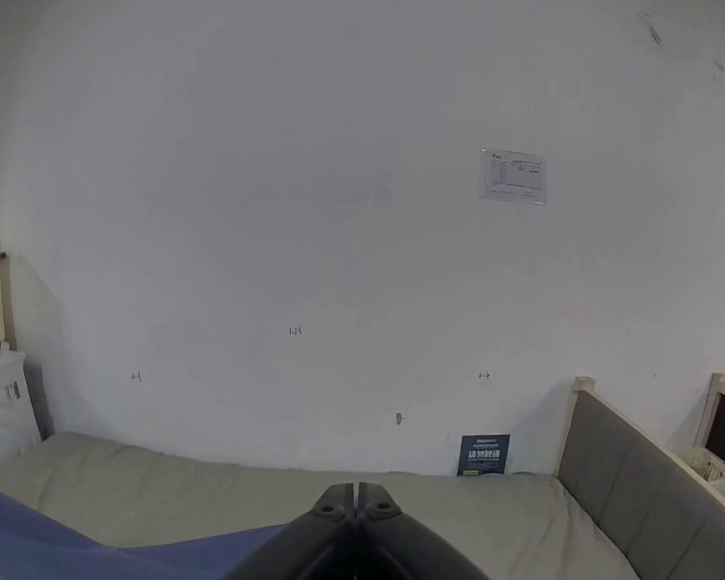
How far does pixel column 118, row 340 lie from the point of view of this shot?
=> 42.6 in
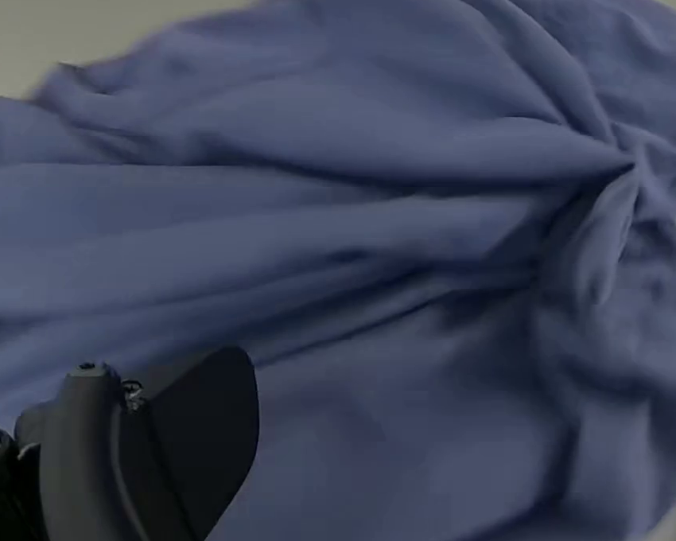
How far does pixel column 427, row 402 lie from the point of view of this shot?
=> 6.6 in
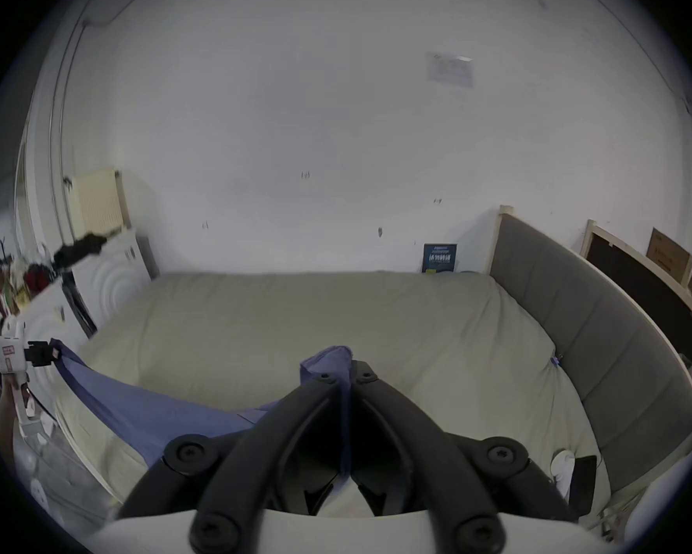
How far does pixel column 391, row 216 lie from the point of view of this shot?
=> 39.8 in
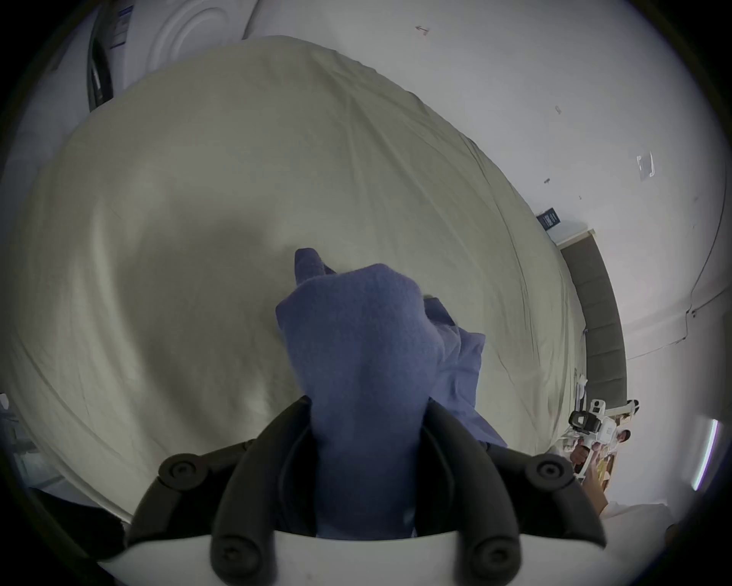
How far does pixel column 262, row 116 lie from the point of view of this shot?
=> 7.4 in
